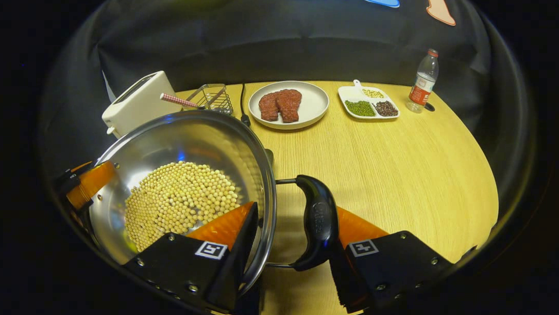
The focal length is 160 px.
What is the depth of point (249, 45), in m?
0.42
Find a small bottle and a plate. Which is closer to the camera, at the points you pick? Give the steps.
Small bottle: at (417, 101), depth ≈ 33.8 cm
Plate: at (314, 105), depth ≈ 40.5 cm
Depths: 33.8 < 40.5
Answer: small bottle
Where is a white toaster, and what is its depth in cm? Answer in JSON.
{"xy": [149, 109], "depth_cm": 28.0}
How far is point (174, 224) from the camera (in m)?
0.13
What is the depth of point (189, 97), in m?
0.35
